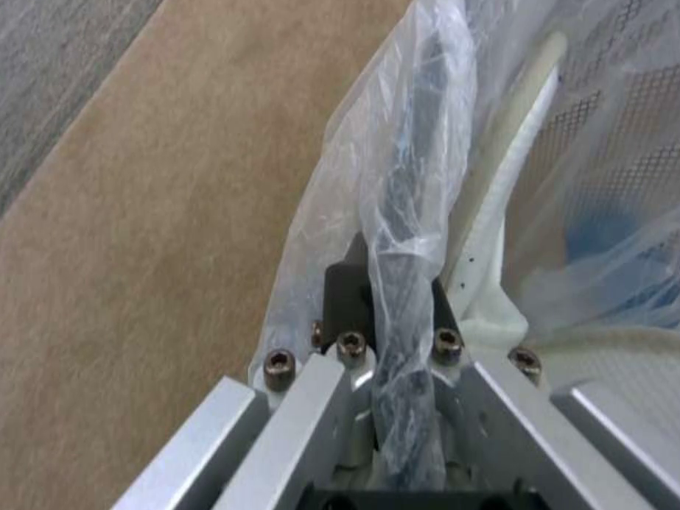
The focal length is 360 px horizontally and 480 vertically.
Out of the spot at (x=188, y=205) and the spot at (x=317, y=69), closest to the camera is the spot at (x=188, y=205).
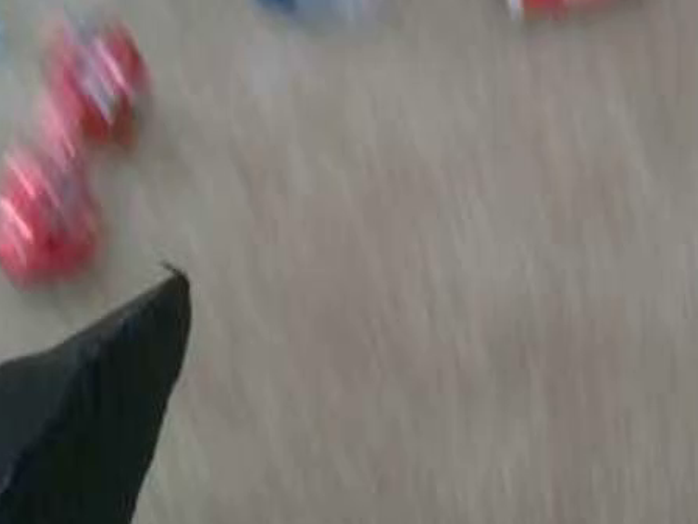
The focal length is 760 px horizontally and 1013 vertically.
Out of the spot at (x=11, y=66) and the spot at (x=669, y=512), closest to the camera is the spot at (x=669, y=512).
